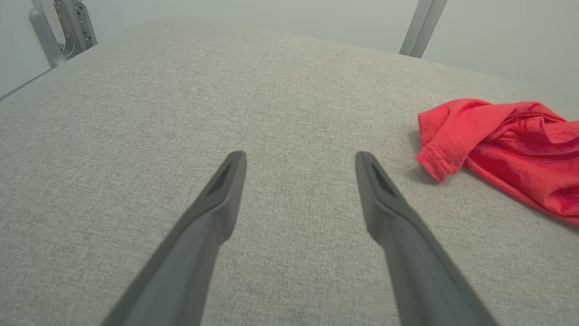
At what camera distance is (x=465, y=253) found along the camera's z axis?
19.6cm

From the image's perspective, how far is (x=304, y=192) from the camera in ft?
0.698

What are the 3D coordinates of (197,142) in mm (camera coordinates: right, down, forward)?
(-78, -17, 233)

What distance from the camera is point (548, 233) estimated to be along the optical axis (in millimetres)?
212

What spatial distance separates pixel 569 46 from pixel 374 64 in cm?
71.4

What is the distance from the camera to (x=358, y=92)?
316mm

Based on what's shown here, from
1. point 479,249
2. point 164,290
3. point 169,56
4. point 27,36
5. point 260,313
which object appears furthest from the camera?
point 27,36

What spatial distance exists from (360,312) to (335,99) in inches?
8.17

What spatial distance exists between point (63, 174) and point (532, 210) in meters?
0.376

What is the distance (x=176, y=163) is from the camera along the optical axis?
8.56 inches

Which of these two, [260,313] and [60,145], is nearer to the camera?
[260,313]

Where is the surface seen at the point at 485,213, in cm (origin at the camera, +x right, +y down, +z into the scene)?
(15.9, 4.1, 21.9)

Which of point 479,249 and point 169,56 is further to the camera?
point 169,56

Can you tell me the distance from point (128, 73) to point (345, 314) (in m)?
0.304

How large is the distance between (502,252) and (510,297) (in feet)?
0.101

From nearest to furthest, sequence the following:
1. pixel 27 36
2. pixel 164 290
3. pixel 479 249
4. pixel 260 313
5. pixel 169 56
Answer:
pixel 164 290, pixel 260 313, pixel 479 249, pixel 169 56, pixel 27 36

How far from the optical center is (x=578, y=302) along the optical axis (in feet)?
0.593

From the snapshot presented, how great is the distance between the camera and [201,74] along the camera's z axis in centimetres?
30.0

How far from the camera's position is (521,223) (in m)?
0.216

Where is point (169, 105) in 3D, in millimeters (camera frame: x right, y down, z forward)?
(-115, -55, 259)

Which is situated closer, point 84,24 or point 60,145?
point 60,145

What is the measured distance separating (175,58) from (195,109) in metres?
0.105

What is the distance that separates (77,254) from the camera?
17.1 centimetres
